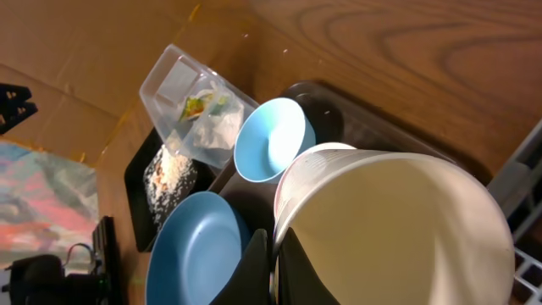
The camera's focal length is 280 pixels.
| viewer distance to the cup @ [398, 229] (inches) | 5.2 |
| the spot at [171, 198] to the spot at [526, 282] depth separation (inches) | 14.2 |
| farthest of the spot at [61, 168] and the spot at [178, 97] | spot at [61, 168] |
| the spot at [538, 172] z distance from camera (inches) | 6.4 |
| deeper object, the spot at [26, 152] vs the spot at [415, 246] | spot at [26, 152] |
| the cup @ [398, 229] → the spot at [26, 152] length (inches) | 44.5 |
